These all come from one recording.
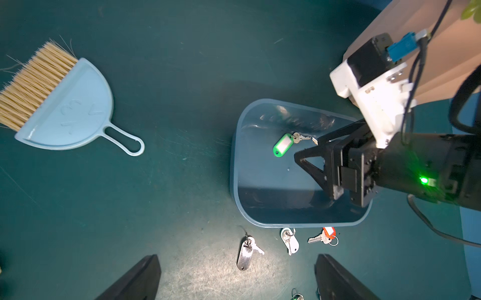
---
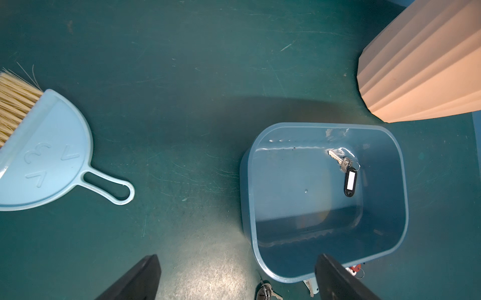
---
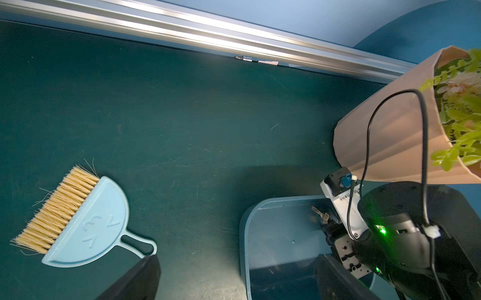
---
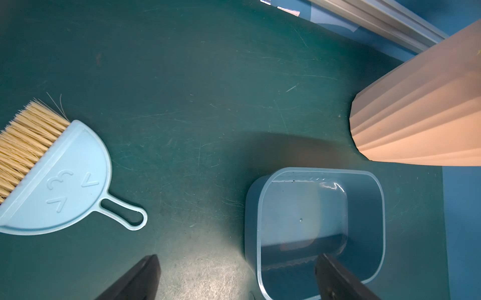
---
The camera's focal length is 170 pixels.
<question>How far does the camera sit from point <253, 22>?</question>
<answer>0.282 metres.</answer>
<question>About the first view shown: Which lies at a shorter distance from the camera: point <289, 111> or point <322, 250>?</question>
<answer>Point <289, 111>.</answer>
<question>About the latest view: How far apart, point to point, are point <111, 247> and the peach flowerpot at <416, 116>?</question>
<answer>0.439 metres.</answer>
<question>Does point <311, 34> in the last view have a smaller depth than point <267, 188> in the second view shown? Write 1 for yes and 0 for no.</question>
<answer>0</answer>
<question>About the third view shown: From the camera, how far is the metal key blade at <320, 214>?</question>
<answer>0.341 metres.</answer>
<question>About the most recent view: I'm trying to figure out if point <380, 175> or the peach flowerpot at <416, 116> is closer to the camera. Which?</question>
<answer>The peach flowerpot at <416, 116>.</answer>
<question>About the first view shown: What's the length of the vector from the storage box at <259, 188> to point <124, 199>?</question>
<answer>0.201 metres.</answer>
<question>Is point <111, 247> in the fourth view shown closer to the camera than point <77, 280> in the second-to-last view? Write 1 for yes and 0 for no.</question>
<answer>1</answer>
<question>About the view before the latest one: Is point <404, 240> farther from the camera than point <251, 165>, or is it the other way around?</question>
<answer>Point <251, 165>.</answer>
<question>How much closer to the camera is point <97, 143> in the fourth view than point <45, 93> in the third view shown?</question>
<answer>0.060 metres.</answer>
